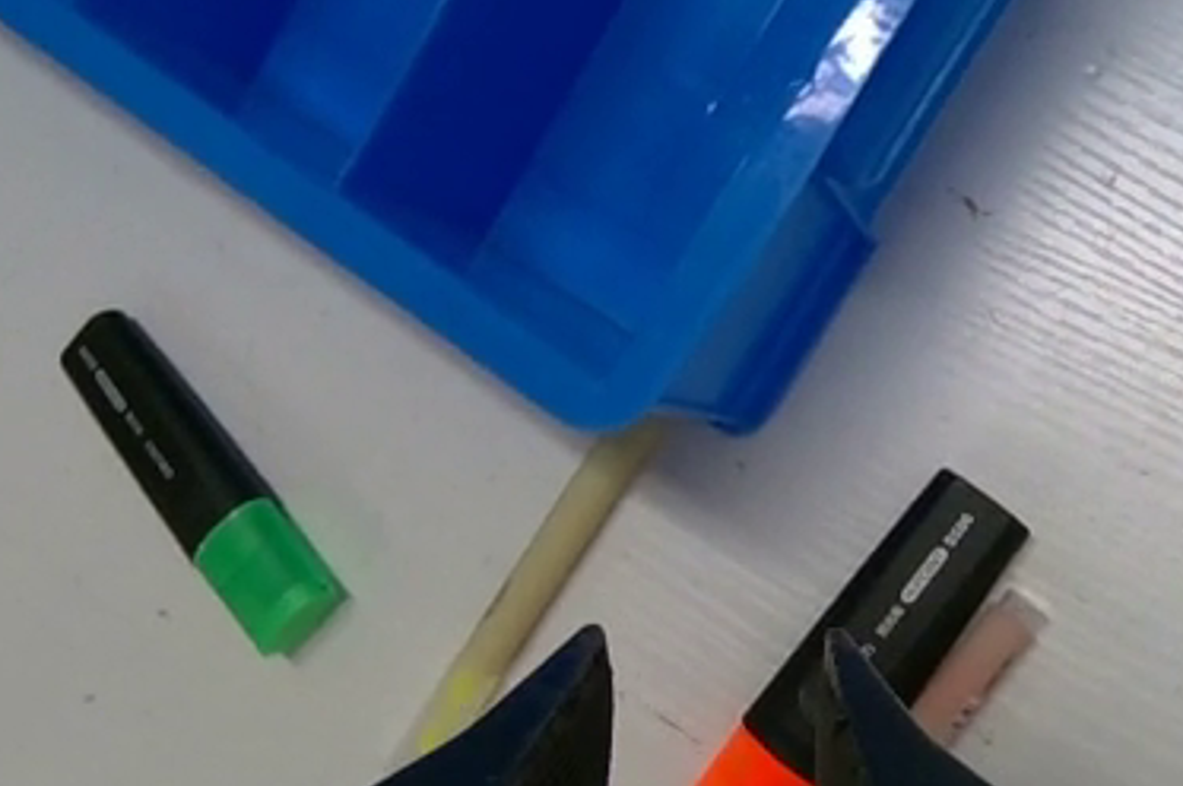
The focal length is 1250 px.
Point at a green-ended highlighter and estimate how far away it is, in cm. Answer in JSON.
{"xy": [233, 524], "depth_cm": 31.5}
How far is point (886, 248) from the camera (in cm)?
28.1
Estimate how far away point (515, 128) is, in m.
0.288
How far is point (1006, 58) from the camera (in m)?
0.274
